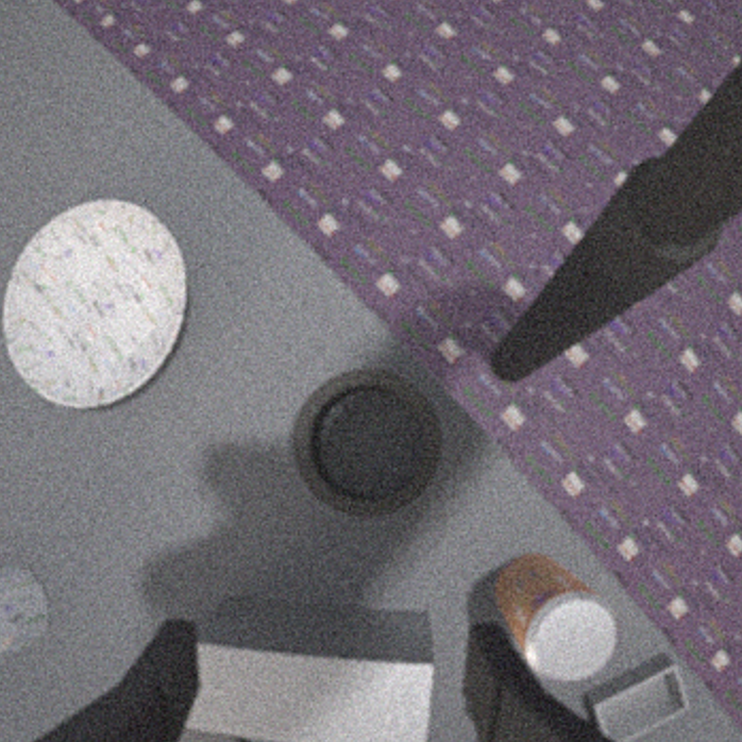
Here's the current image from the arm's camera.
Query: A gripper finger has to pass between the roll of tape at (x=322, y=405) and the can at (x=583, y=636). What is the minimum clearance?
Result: 8.4 centimetres
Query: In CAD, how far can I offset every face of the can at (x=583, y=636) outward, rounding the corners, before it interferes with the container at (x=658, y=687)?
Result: 7.3 centimetres
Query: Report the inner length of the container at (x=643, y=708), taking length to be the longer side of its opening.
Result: 6.2 centimetres
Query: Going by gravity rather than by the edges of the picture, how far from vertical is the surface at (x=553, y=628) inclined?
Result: 89 deg
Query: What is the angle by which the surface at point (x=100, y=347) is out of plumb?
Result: 90 deg
